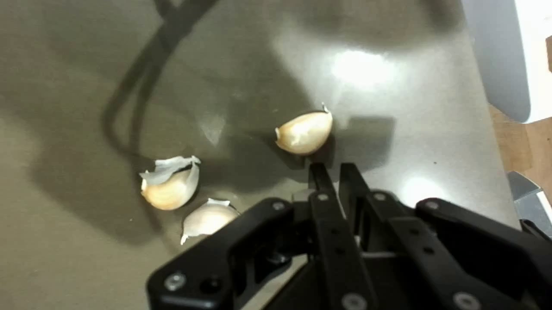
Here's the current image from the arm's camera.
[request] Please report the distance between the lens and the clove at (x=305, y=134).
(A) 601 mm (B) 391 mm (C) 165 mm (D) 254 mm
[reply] C
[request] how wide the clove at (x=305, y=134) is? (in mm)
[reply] 22 mm
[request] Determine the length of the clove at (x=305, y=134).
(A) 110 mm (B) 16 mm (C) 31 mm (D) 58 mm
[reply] C
